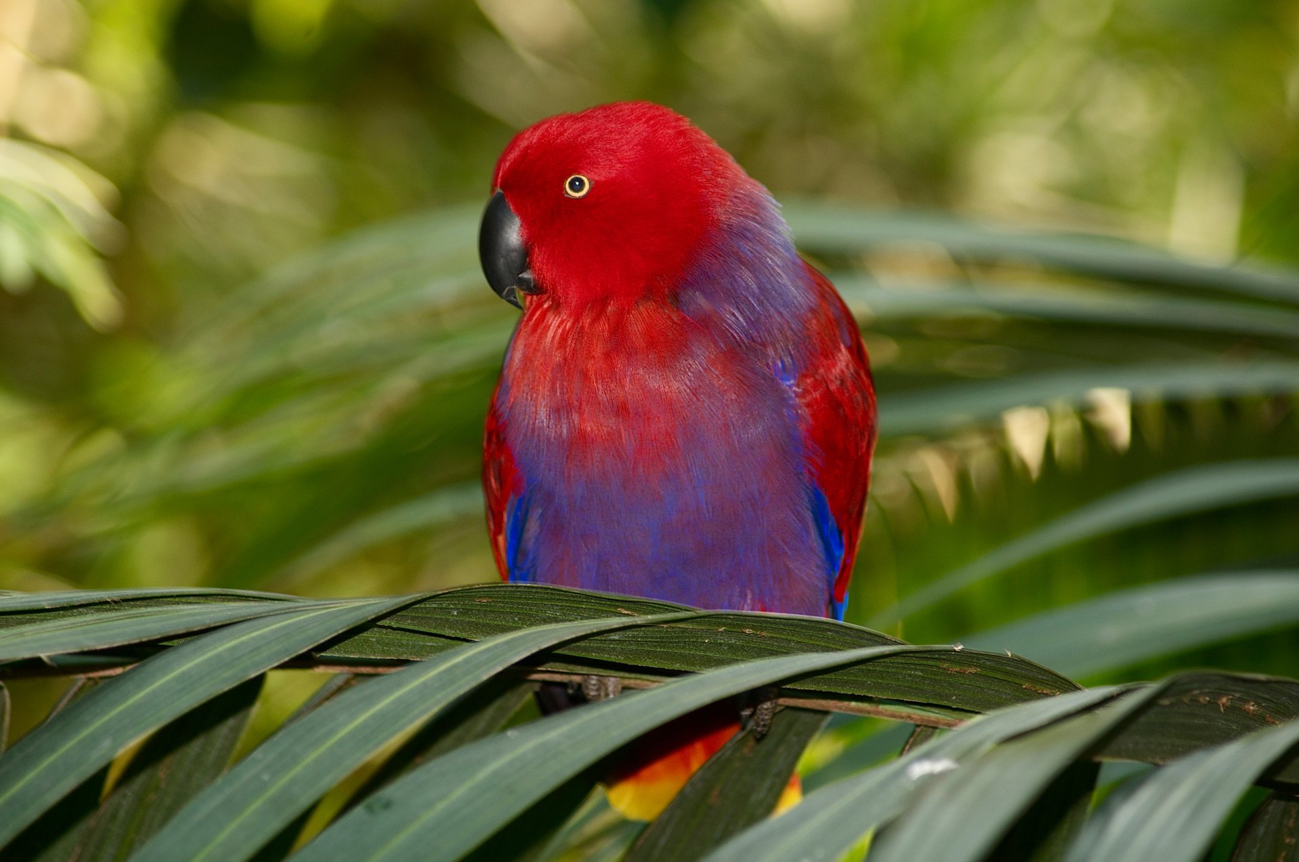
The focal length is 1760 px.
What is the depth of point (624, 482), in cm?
61.1
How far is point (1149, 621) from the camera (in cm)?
52.6
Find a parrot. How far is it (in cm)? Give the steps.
Position in the image: (666, 392)
Edge pixels: (613, 107), (779, 802)
Apparent size = sqrt((779 - 613)^2 + (802 - 107)^2) = 715 px
Actual size: about 26.0 cm
Distance = focal length * actual size / apparent size = 1760 * 26.0 / 715 = 64.0 cm
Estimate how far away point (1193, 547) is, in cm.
69.6
